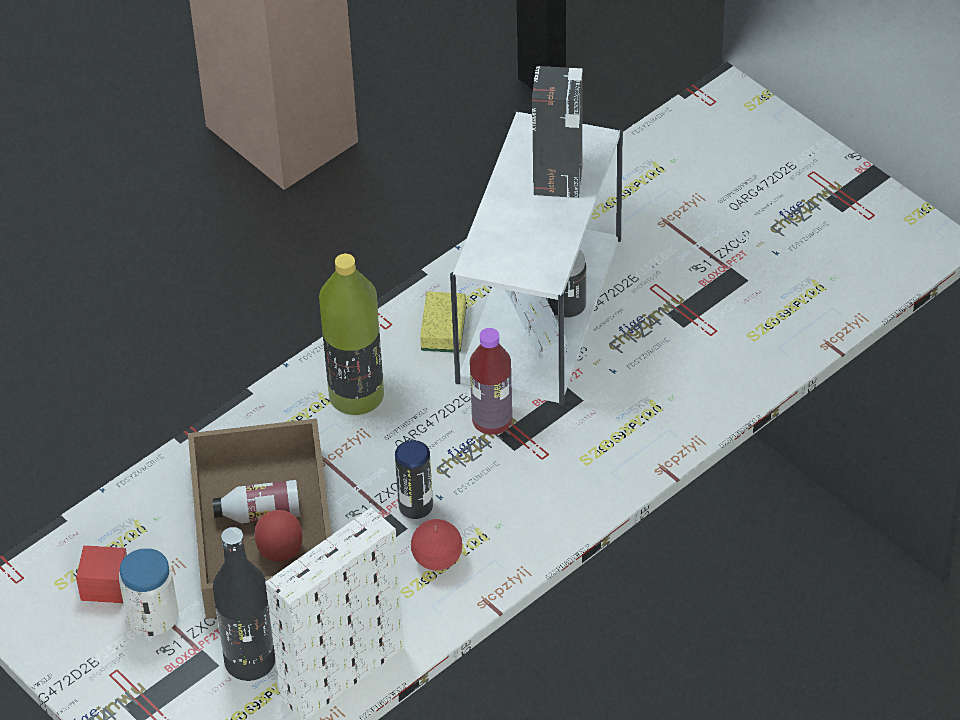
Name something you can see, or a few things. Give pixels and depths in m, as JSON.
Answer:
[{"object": "bottle", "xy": [257, 501], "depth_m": 4.603}]

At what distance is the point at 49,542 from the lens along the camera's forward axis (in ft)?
15.19

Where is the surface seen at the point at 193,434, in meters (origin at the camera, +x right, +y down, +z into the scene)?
(-0.440, 0.115, 4.666)

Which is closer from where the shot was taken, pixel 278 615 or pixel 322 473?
pixel 278 615

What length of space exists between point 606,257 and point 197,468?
0.78 meters

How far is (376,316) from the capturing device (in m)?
4.65

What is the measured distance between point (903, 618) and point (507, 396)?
1258 millimetres

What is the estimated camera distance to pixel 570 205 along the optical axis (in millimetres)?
4714

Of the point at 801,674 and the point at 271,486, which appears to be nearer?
the point at 271,486

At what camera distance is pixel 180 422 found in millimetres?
5970

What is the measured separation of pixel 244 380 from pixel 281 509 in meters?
1.45

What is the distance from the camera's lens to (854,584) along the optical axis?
567.4 centimetres

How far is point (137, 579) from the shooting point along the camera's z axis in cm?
442.7

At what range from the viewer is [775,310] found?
16.082 ft

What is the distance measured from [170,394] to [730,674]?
50.18 inches

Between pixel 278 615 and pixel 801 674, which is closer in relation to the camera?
pixel 278 615

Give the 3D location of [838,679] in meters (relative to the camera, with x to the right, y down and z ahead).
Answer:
(0.654, 0.583, 5.536)

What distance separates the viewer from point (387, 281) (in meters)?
6.20
